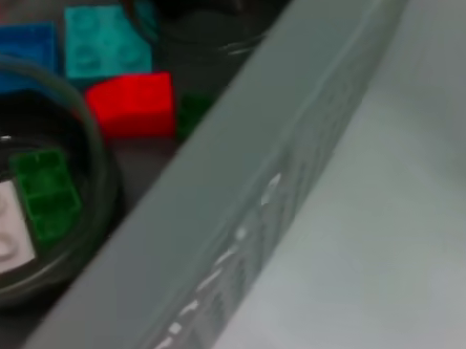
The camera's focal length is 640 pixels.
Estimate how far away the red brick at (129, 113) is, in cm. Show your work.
Real span ≈ 2.3 cm
Edges: (127, 74), (131, 137)
Span in pixels = √((131 - 127)² + (137 - 74)²) = 63 px
Depth = focal length × real span / span in pixels = 640 × 2.3 / 63 = 23.4 cm
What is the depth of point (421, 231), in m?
0.241
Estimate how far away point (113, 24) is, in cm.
25.4
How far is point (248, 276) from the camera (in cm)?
18.9
